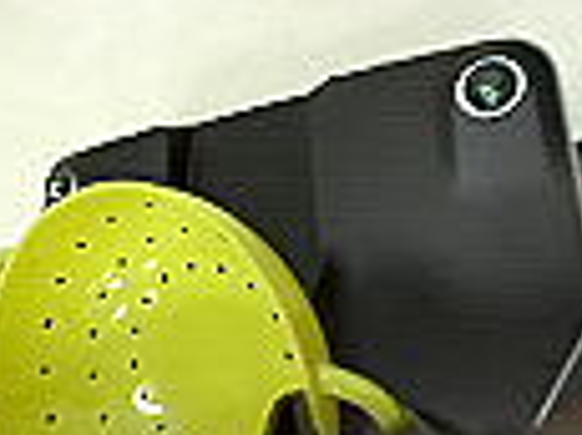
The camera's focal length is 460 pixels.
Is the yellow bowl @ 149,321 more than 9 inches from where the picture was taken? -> No
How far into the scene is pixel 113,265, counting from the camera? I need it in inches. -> Roughly 6.8 inches from the viewpoint.
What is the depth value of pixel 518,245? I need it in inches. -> Roughly 15.5 inches from the viewpoint.
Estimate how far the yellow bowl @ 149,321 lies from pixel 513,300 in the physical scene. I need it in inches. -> The distance is about 12.7 inches.
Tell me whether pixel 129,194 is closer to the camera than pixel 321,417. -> No
